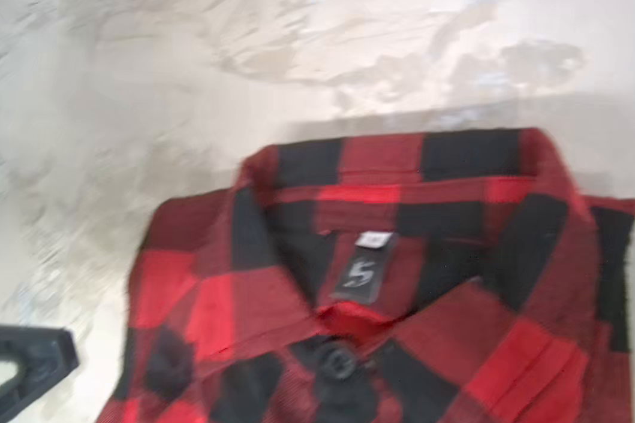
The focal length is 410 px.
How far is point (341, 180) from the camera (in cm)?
19.1
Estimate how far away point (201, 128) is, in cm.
28.7
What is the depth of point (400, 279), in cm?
16.6
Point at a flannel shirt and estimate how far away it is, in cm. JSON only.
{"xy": [487, 341], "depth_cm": 14.6}
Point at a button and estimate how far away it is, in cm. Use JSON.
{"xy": [335, 354], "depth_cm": 16.2}
